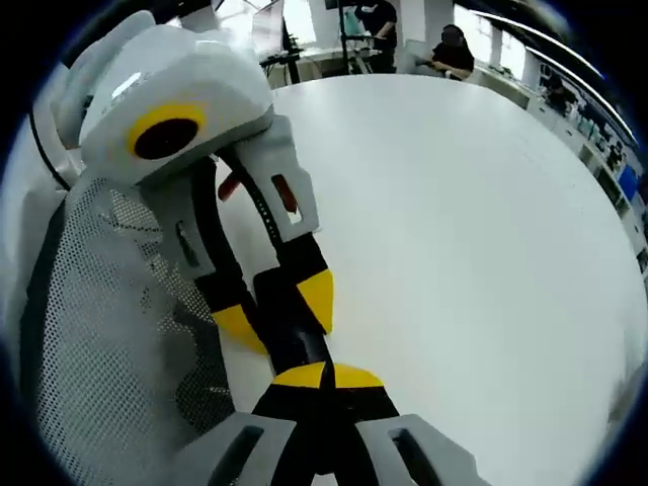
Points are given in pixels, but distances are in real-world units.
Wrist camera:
Query: What's the length of the vector from point (379,243) to point (420,359)?
Result: around 101 millimetres
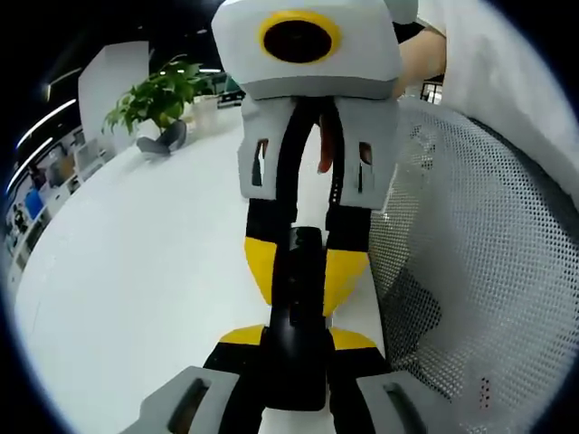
Query: What's the length of the vector from point (403,138) to point (166,322)?
Result: around 317 millimetres
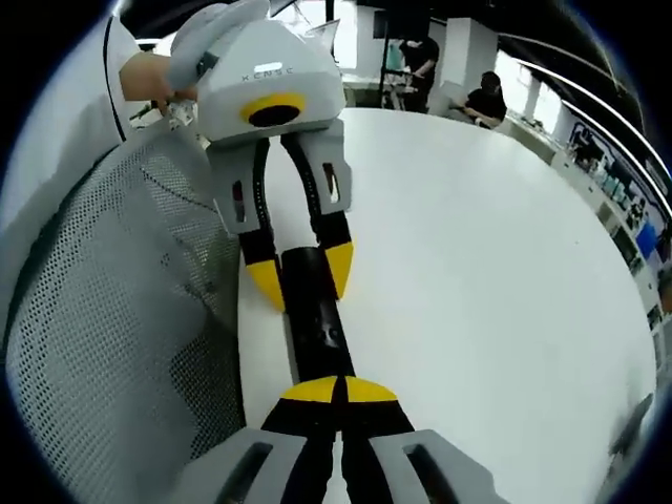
Query: What's the length of the vector from point (441,100) to point (381,326)?
Result: around 2174 millimetres
